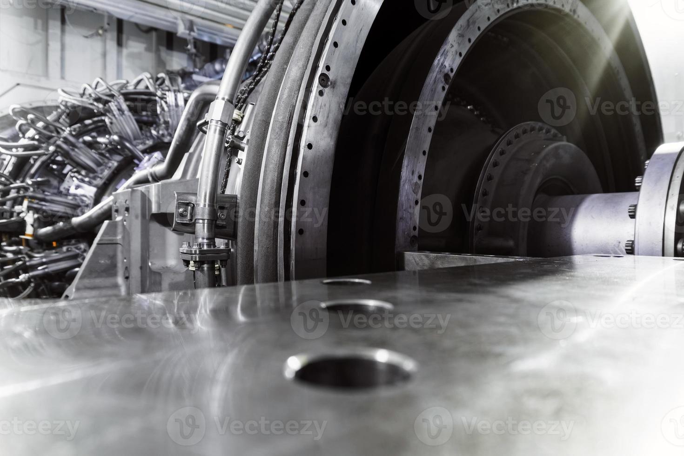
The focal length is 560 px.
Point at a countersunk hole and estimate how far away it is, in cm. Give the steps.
Pixel: (352, 369)
Opposite edges: (285, 371), (416, 368)
Size in the image = √((416 - 285)² + (371 - 368)²) = 131 px
Physical size ≈ 6.0 cm
Depth = focal length · physical size / size in the image = 560 · 6.0 / 131 = 25.6 cm
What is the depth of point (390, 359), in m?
0.26
